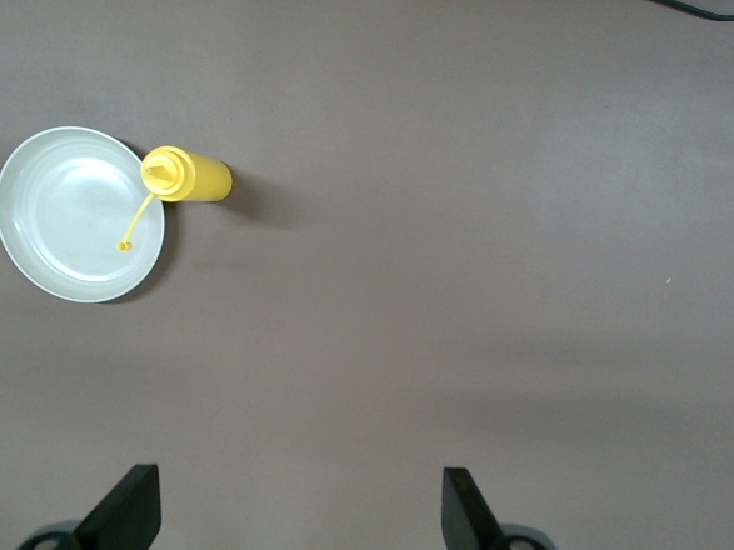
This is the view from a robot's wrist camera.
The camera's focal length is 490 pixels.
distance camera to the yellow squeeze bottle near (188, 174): 432 mm
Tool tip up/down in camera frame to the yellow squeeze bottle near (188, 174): up
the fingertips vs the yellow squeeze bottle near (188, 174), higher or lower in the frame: lower
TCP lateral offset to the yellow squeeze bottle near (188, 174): 120 mm left
